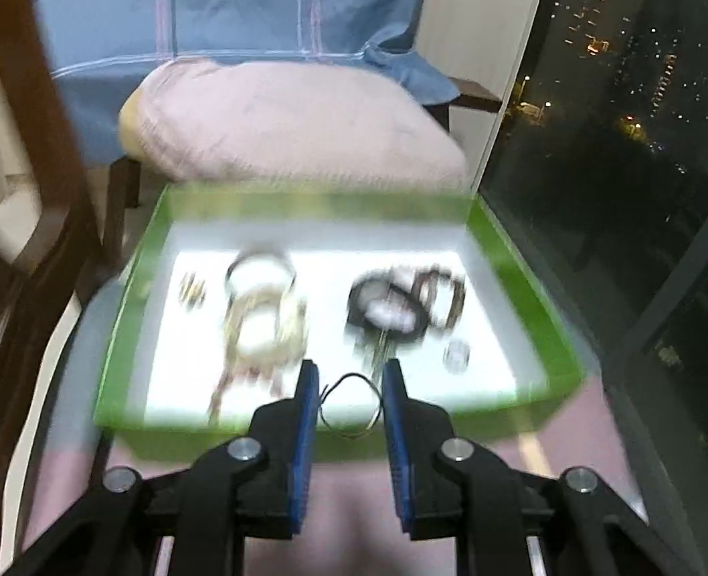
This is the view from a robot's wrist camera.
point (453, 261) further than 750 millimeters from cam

no

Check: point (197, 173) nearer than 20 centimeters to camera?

no

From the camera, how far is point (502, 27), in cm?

90.9 centimeters

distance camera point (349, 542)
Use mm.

204 millimeters

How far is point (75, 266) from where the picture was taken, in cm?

23.0 centimeters

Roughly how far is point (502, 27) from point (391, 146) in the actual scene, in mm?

849 millimeters

